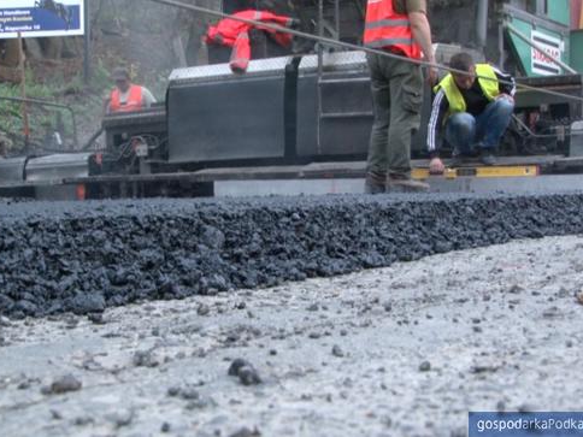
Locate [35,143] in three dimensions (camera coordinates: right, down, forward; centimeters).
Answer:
(-323, -94, 1081)

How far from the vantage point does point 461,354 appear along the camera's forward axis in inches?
82.2

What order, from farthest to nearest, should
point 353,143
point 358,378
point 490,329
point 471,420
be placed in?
1. point 353,143
2. point 490,329
3. point 358,378
4. point 471,420

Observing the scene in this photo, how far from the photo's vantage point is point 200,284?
3.17m

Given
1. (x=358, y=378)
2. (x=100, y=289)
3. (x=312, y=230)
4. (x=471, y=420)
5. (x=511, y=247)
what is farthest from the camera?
(x=511, y=247)

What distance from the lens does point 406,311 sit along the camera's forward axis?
2.69 m

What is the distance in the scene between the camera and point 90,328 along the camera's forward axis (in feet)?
8.40

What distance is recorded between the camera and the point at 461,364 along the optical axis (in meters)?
2.00

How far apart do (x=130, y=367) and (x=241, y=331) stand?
447 millimetres

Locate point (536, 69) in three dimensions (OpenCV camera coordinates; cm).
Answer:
(197, -120, 699)

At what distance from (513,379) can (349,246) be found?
210 cm

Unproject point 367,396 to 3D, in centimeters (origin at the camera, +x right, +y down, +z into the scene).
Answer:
(15, 36, 175)

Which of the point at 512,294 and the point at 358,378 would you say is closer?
the point at 358,378

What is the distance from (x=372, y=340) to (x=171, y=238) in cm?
114

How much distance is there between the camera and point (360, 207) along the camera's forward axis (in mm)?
3974

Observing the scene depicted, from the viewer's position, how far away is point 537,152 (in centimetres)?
636

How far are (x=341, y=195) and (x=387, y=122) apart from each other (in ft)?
3.45

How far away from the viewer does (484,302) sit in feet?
9.13

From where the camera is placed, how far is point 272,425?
1.56 meters

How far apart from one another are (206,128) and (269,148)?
608 millimetres

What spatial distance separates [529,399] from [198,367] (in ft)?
2.41

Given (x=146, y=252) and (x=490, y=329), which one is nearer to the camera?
(x=490, y=329)

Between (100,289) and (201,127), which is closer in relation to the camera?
(100,289)
